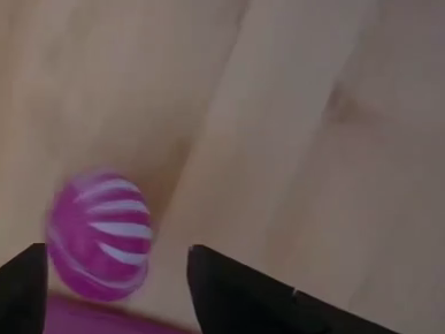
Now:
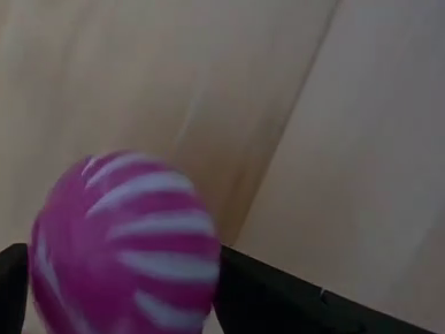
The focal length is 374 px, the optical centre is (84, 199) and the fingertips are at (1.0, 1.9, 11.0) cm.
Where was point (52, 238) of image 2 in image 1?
[59, 228]
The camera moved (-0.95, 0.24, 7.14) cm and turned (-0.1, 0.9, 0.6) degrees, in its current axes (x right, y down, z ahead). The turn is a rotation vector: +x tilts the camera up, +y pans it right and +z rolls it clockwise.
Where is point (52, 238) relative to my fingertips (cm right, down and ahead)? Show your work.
Same point in image 1: (59, 228)
Lens distortion: too large to triangulate
Depth by eye: about 9.0 cm
Right of the camera = (x - centre x) * depth / focal length = (52 - 84) * 9.0 / 374 = -0.8 cm
Down from the camera = (y - centre y) * depth / focal length = (238 - 199) * 9.0 / 374 = 0.9 cm
Offset = (right, down, depth) - fingertips = (-0.8, 0.9, 9.0) - (1.0, 1.9, 11.0) = (-1.8, -1.0, -2.0) cm
Between the fingers? maybe
